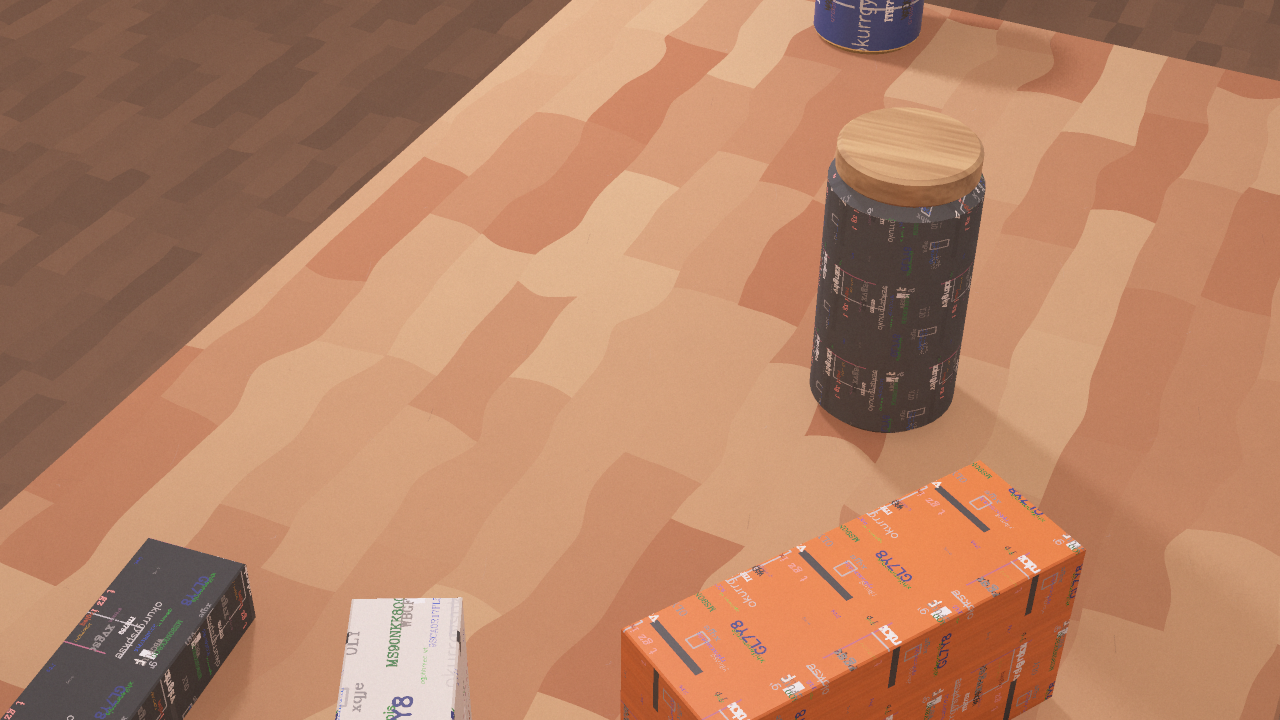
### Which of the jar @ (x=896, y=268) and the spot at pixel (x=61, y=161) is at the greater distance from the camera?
the spot at pixel (x=61, y=161)

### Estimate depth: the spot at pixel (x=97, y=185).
272 cm

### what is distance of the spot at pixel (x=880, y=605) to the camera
68 cm

